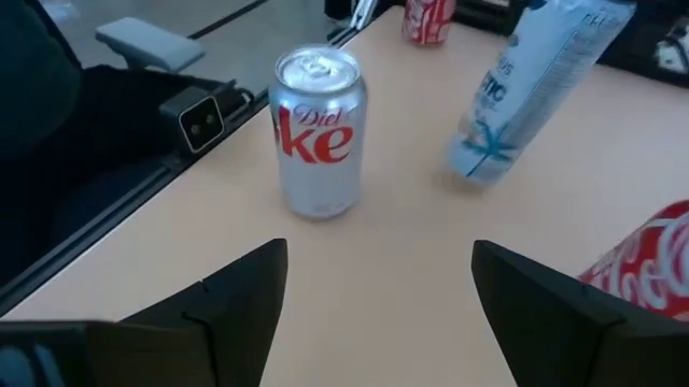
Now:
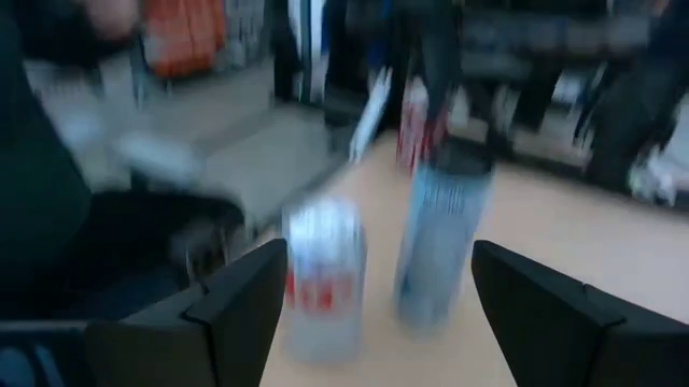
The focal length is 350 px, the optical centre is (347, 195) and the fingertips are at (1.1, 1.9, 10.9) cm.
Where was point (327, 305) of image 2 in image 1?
[326, 156]
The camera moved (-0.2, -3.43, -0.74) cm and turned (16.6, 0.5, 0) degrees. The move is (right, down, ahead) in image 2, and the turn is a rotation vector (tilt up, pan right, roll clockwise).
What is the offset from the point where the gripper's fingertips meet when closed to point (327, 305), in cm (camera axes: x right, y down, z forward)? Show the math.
Same point in image 1: (326, 156)
Lens distortion: small
Corrected for the turn = (326, 156) rotated by (-16.6, -0.5, 0) degrees = (323, 258)
Parallax in y = 258 − 305 = -47 px
Pixels from centre = 258 − 195 = 63 px
Depth = (focal length × move down − pixels from centre × move ahead) / parallax = (350 × (-3.43) − 63 × (-0.74)) / (-47) = (-1200.5 − (-46.62)) / (-47) = -1153.88 / (-47) = 24.6 cm
Right of the camera = (x − centre x) × depth / focal length = (327 − 347) × 24.6 / 350 = -1.4 cm
Down from the camera = (y − centre y) × depth / focal length = (305 − 195) × 24.6 / 350 = 7.7 cm
From the fingertips = (right, down, depth) − fingertips = (-1.4, 7.7, 24.6) − (1.1, 1.9, 10.9) = (-2.5, 5.8, 13.7) cm
Between the fingers? no
